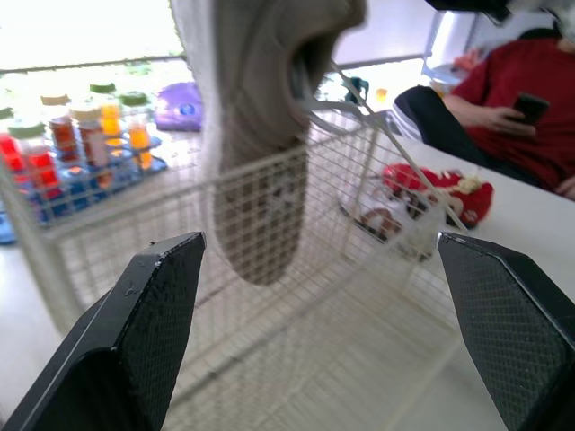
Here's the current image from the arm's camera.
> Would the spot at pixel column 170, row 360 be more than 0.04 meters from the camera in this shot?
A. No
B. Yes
B
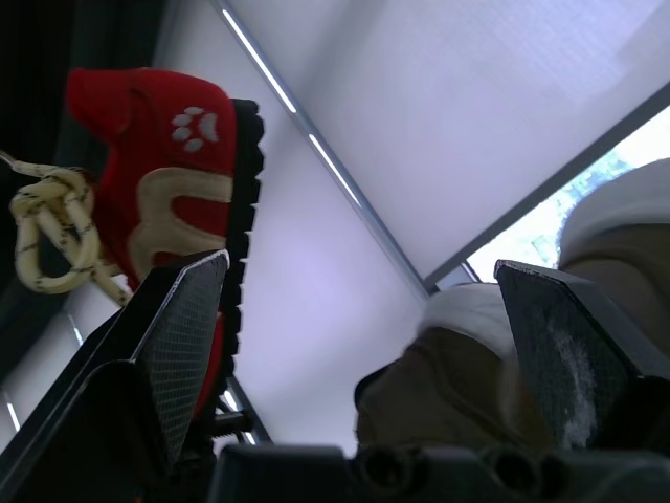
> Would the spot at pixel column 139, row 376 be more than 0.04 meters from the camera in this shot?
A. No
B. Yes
B
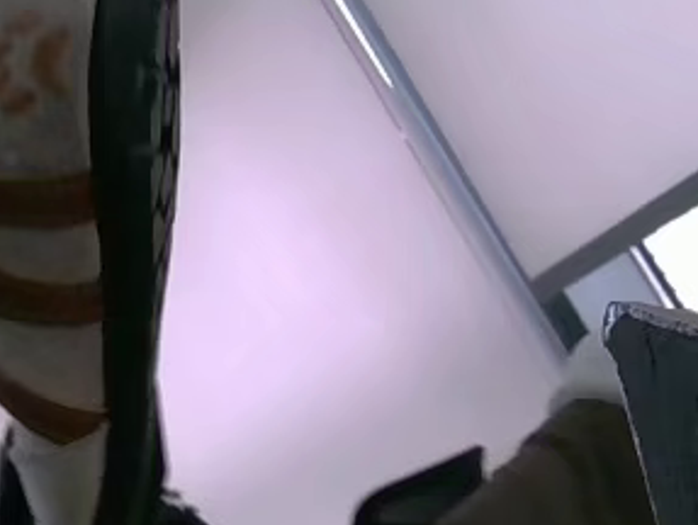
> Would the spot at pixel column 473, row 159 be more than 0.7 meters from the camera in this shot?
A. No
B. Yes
B
